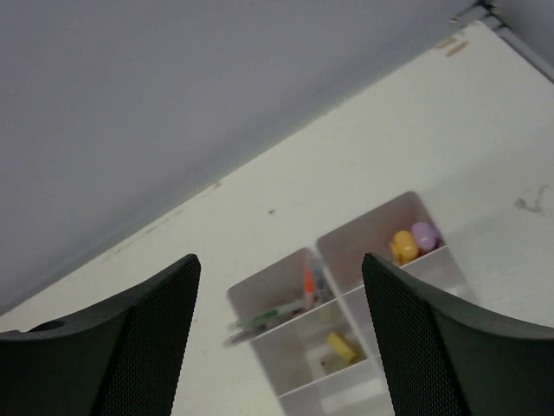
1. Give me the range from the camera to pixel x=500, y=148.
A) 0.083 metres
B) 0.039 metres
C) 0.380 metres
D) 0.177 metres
C) 0.380 metres
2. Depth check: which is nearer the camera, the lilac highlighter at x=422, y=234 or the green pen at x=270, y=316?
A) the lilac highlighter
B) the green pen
A) the lilac highlighter
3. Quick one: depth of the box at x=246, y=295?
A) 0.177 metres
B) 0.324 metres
B) 0.324 metres
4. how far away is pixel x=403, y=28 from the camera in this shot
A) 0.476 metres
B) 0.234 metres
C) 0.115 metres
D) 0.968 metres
A) 0.476 metres
